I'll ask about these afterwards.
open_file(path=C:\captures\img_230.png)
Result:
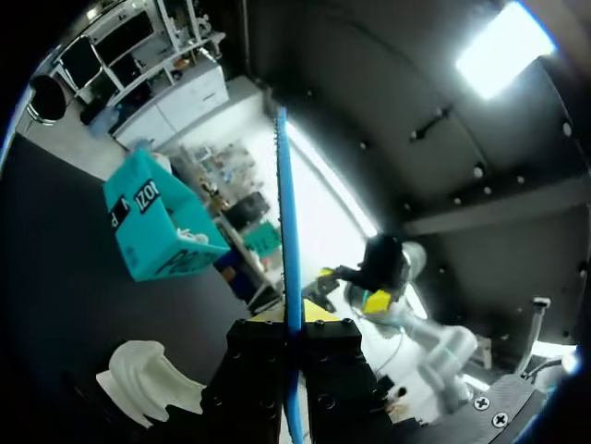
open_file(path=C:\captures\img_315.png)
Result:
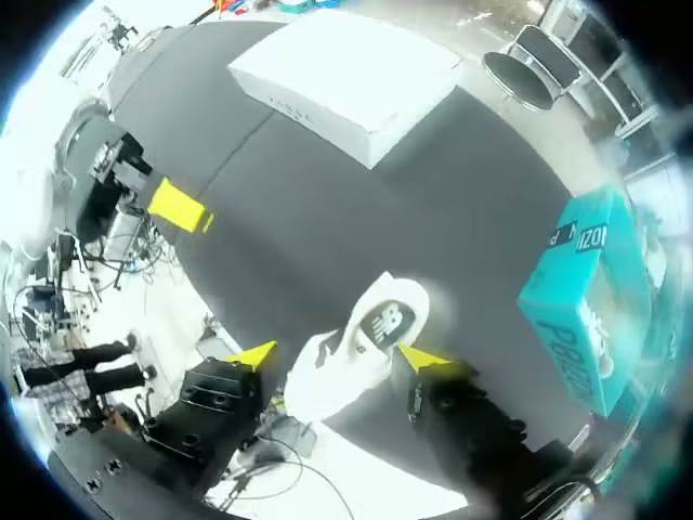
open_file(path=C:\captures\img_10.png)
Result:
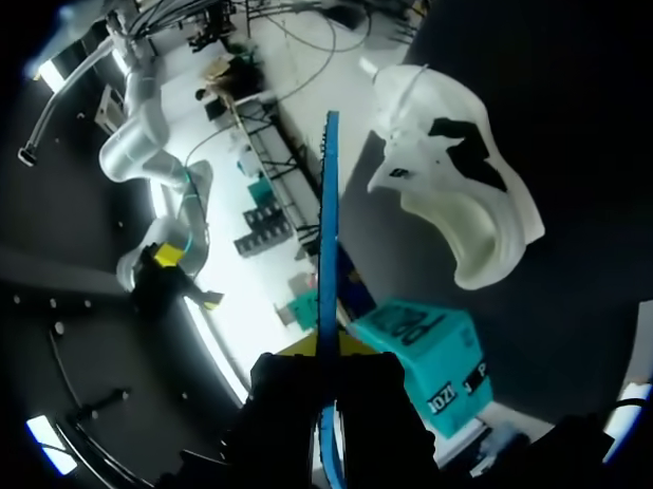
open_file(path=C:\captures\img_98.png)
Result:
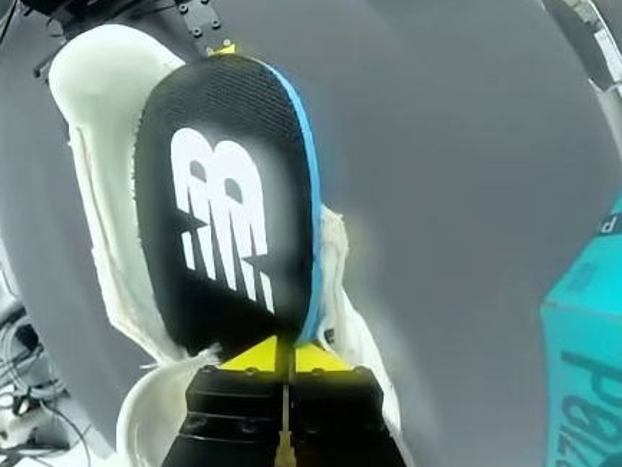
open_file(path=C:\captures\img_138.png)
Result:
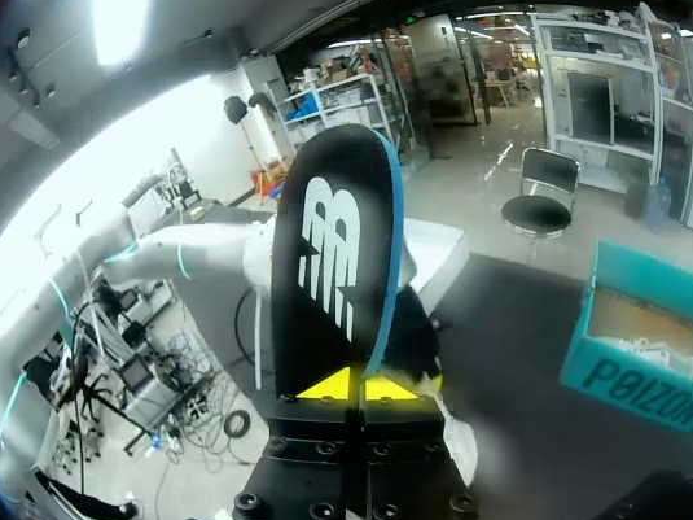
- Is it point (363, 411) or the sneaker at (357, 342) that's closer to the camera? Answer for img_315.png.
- the sneaker at (357, 342)
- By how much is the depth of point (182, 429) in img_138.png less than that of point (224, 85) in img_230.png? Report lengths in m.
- 0.97 metres
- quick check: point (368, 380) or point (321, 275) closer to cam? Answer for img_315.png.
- point (368, 380)
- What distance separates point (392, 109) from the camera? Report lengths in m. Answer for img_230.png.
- 1.96 metres
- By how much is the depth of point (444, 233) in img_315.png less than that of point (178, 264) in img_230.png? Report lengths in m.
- 0.08 metres
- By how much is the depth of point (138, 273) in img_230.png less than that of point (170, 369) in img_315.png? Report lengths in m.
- 0.98 metres
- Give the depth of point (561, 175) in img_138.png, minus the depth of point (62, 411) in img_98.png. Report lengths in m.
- 0.46 metres
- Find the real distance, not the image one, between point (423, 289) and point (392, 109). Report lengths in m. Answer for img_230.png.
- 3.60 metres
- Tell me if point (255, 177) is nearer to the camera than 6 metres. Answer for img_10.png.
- yes
